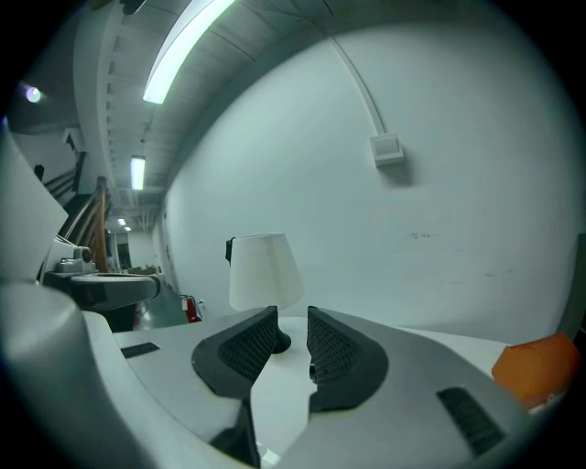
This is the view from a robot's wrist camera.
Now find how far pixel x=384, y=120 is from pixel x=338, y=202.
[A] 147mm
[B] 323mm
[B]
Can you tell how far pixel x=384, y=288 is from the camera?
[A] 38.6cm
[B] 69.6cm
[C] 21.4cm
[A]
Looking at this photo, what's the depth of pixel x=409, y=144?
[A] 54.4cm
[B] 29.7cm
[B]
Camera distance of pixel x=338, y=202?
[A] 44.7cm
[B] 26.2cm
[A]
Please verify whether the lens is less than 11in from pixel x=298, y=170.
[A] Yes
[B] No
[B]
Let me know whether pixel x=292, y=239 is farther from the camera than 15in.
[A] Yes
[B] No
[A]
